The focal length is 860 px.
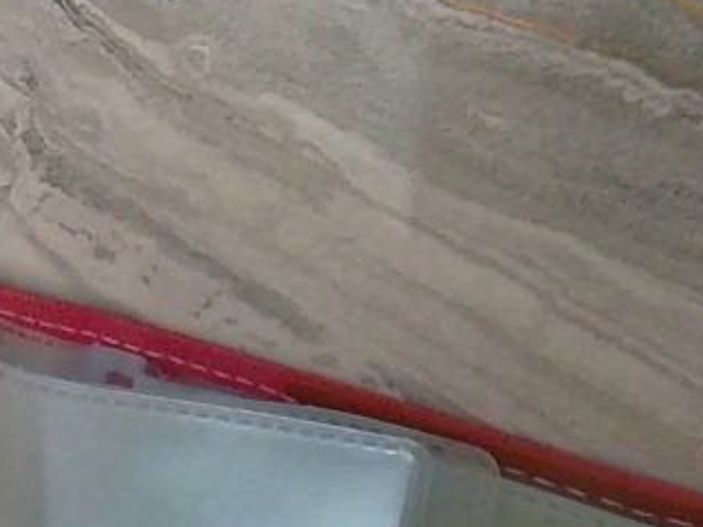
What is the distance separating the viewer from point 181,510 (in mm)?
93

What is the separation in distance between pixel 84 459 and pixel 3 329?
0.070 ft

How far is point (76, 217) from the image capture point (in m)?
0.10

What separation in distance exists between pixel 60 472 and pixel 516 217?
2.26 inches

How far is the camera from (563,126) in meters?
0.08

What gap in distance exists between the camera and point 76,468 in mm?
94

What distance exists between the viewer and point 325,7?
8.9 cm

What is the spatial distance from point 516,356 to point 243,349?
0.03 metres

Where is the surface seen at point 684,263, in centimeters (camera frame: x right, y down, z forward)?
(3.0, 0.0, 8.3)

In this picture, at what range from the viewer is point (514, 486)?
0.291 feet

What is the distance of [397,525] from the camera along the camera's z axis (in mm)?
90

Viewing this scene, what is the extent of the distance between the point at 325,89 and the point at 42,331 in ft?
0.15

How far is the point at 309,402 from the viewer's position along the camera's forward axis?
0.313ft

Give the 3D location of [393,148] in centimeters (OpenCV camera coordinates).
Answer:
(0.4, -1.2, 8.9)

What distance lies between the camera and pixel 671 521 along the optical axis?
85 mm

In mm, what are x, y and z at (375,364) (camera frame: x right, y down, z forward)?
(2, 11, 93)

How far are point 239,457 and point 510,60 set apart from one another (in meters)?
0.05

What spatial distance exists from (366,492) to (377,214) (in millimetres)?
29
